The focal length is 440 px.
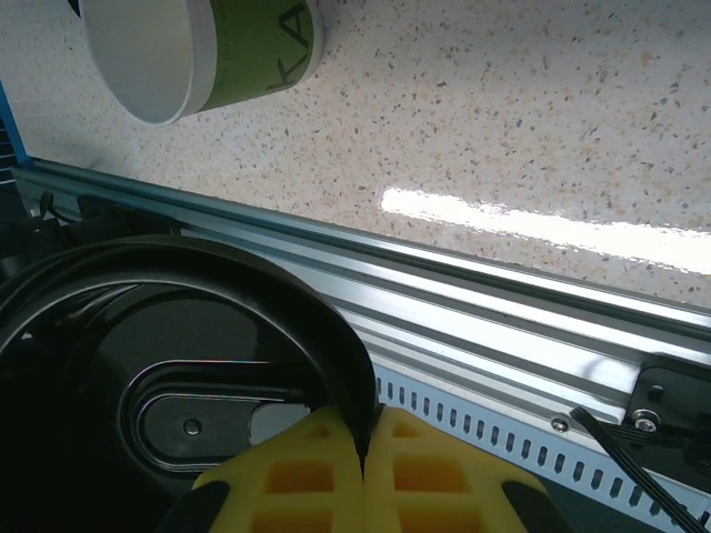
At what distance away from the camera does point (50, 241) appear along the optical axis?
41.2cm

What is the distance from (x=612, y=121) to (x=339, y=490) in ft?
0.69

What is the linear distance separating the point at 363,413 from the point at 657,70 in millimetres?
200

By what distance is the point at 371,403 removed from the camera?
0.08 meters

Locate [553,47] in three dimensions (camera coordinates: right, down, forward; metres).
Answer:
(0.093, -0.106, 0.203)

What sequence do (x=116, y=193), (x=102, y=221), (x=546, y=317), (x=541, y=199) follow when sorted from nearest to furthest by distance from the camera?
(x=541, y=199)
(x=546, y=317)
(x=102, y=221)
(x=116, y=193)

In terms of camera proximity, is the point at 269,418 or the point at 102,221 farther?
the point at 102,221

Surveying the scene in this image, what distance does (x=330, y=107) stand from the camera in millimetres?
287

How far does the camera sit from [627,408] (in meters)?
0.25

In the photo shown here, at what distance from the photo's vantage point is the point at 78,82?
456 millimetres

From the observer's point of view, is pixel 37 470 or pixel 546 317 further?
pixel 546 317

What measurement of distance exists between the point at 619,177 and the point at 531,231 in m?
0.05

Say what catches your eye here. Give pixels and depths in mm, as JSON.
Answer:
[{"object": "lid", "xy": [211, 333], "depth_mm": 100}, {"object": "open-topped cup", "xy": [211, 56], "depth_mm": 197}]

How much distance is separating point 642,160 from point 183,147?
0.35 meters

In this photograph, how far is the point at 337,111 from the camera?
0.29 m

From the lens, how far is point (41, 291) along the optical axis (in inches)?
3.19

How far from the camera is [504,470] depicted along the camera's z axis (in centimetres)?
6.5

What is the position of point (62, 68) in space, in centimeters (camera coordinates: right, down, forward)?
(-31.7, -21.8, 46.3)
